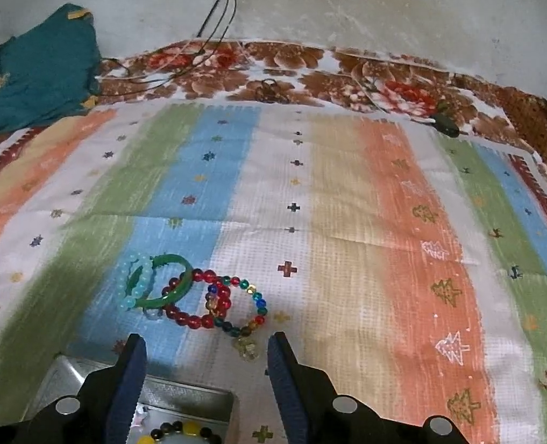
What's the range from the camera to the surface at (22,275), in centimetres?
Roughly 31.8 cm.

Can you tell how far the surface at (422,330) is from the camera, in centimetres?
Its depth is about 30.5 cm.

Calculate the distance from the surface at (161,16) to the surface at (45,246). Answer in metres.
The distance is about 0.867 m.

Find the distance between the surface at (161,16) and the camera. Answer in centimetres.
That's 87.0 cm.

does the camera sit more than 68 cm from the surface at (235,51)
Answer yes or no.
yes

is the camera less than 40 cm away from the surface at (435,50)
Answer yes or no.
no

